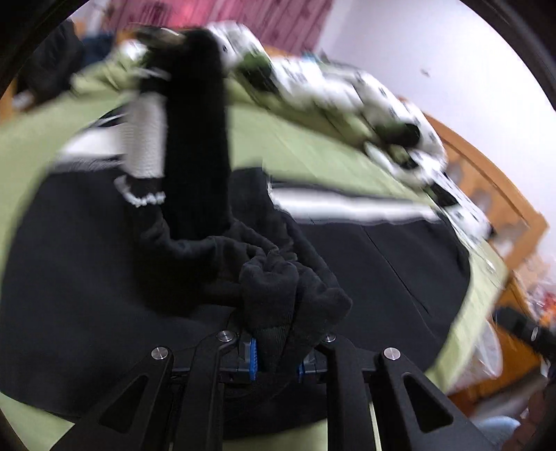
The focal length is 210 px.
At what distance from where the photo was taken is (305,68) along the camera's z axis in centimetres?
55.6

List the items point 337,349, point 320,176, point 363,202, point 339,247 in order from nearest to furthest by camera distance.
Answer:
1. point 337,349
2. point 339,247
3. point 363,202
4. point 320,176

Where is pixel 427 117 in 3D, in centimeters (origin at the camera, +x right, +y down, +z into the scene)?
(97.9, -79.7, 94.1)

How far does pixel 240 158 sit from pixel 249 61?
0.496 m

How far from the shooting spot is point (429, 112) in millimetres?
968

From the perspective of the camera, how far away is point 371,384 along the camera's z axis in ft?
0.196

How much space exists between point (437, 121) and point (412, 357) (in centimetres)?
142.4

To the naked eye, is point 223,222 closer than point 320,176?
Yes

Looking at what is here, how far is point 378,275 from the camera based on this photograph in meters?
0.218

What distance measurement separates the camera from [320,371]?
0.207 feet

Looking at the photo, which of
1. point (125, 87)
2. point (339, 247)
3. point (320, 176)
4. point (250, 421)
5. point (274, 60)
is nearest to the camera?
point (250, 421)

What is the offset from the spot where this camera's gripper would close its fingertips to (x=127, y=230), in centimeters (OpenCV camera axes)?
(-11.7, -4.4, 1.0)

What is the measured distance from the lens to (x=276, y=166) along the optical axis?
332mm

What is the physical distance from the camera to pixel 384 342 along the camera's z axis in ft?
0.546

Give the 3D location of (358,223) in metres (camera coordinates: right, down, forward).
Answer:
(0.111, -0.024, 0.268)

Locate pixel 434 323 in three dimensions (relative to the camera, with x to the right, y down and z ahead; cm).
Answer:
(20.4, 10.4, 20.3)

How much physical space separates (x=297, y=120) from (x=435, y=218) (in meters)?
0.522

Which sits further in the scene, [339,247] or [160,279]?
[339,247]

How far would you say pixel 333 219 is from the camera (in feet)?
0.833

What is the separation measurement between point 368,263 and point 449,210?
76.1 centimetres

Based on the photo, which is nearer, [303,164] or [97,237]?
[97,237]

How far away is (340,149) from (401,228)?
14.93 inches

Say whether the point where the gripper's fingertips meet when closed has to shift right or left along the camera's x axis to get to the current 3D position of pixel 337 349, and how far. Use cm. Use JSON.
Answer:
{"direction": "right", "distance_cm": 2.3}

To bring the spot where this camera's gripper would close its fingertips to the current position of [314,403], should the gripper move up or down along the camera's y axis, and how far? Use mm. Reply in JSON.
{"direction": "down", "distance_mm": 73}

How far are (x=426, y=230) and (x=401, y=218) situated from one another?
69 millimetres

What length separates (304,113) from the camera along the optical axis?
62.1cm

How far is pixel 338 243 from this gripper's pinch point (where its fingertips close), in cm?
12.5
